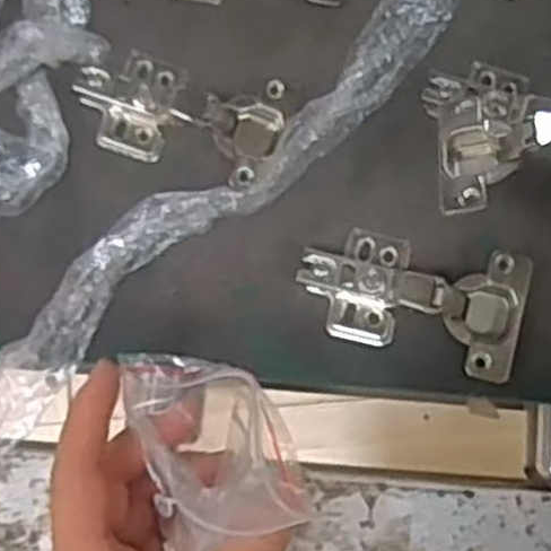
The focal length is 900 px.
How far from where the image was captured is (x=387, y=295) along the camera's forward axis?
432mm

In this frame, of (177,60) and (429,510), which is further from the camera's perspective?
(177,60)

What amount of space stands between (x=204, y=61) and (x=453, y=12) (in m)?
0.136

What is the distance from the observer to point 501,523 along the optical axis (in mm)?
436

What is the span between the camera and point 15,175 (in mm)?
453

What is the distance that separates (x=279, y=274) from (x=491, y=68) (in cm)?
15.5

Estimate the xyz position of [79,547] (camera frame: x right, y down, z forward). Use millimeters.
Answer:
(-64, 90, 322)

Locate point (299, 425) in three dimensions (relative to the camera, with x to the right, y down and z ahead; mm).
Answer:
(31, 179, 1121)

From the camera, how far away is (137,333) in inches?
18.38

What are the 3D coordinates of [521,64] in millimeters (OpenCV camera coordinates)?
(129, -111, 460)

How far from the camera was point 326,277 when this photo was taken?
43.8 centimetres

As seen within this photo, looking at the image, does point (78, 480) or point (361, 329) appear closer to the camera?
point (78, 480)

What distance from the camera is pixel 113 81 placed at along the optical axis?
459 mm

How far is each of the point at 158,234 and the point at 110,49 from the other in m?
0.116

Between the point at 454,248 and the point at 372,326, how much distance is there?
0.058 metres

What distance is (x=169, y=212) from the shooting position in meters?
0.437

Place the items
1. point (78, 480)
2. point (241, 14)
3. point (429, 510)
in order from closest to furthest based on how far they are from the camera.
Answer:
point (78, 480), point (429, 510), point (241, 14)

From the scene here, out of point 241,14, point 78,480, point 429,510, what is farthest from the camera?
point 241,14

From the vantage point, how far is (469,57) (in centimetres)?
46.8

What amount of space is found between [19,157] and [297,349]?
0.542 ft

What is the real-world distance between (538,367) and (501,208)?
0.081 m

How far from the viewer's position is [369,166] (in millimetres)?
461

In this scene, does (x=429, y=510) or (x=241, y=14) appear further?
(x=241, y=14)
